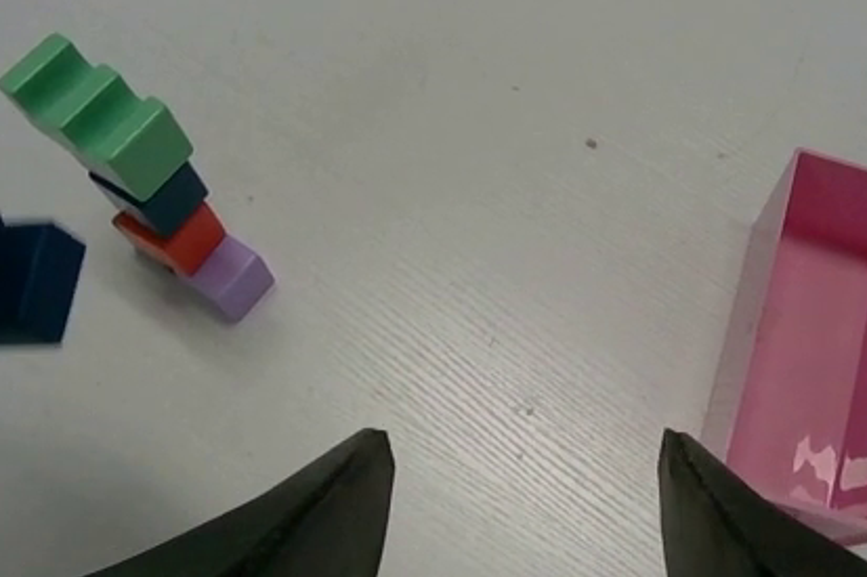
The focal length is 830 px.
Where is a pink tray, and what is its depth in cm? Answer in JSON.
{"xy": [813, 391], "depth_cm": 42.1}
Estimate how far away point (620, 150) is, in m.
0.460
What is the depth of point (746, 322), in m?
0.382
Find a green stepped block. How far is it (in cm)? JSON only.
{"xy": [122, 137], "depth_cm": 29.6}
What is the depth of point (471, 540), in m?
0.389
